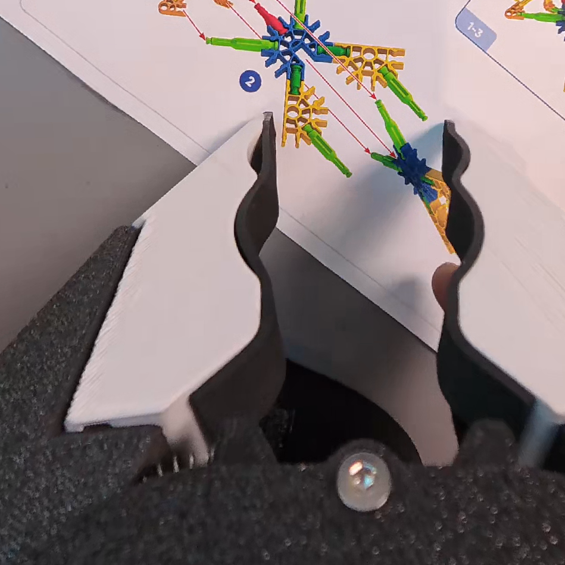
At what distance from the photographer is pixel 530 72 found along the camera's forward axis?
0.426 feet

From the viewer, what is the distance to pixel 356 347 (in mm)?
169

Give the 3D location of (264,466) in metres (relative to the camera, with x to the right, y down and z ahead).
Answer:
(-0.001, 0.020, 0.064)

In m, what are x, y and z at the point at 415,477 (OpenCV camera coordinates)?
(0.015, 0.020, 0.057)

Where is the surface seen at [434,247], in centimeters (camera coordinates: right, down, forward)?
(5.1, -1.2, 15.4)

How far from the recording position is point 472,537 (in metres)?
0.05

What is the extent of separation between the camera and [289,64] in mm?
142

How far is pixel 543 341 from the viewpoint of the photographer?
0.07 meters

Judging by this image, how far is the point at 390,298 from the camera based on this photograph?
16.2 centimetres

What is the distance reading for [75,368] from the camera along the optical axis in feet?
0.26

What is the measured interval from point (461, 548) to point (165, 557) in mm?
29

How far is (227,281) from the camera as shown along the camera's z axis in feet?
0.28

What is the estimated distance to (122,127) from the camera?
0.16 metres
